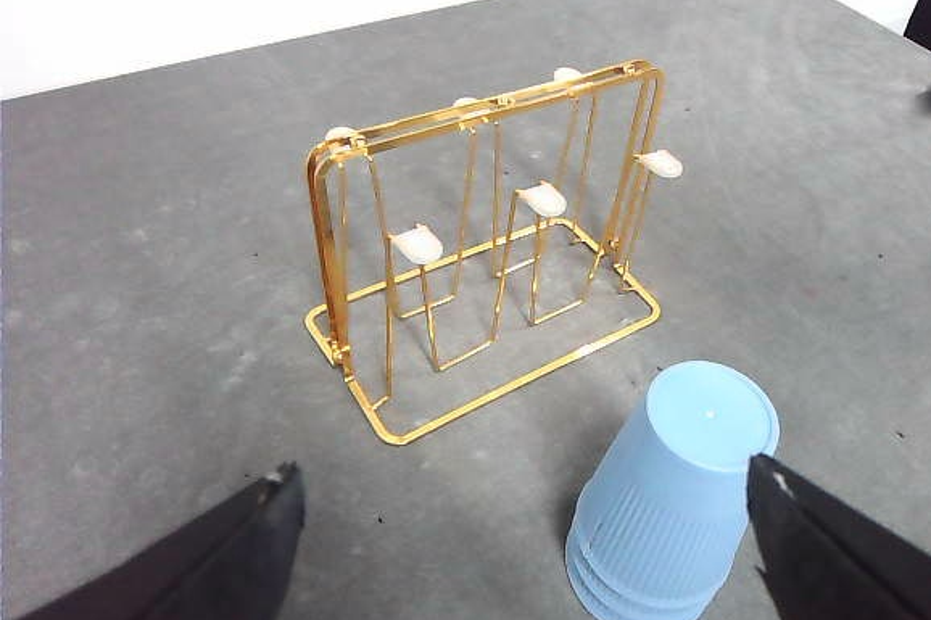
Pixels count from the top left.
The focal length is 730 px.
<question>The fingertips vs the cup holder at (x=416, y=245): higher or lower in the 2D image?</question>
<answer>lower</answer>
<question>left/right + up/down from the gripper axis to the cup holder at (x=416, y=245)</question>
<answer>0.055m left / 0.026m down</answer>
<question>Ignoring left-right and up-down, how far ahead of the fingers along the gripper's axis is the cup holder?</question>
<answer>0.238m</answer>
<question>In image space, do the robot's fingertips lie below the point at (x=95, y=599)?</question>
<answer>no</answer>
